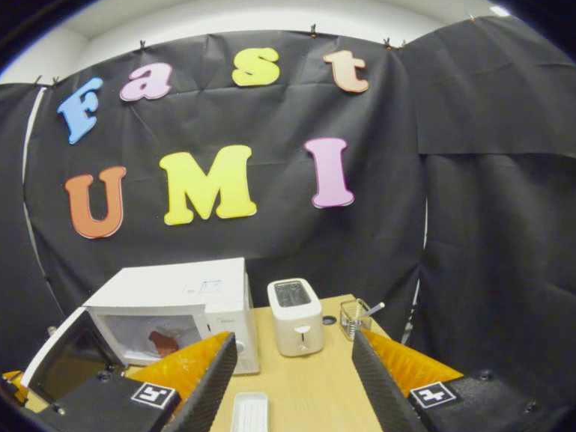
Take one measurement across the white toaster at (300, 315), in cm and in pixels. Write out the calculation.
Physical size ≈ 12.1 cm
Opposite edges: (273, 321), (322, 312)
Apparent size = √((322 - 273)² + (321 - 312)²) = 50 px
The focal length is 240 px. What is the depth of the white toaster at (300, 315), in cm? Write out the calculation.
Distance = focal length × physical size / apparent size = 240 × 12.1 / 50 = 58.1 cm
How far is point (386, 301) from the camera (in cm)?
108.5
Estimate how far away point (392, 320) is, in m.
1.150
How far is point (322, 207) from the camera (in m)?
0.918
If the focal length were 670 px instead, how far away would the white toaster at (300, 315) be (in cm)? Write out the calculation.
Distance = focal length × physical size / apparent size = 670 × 12.1 / 50 = 162.1 cm
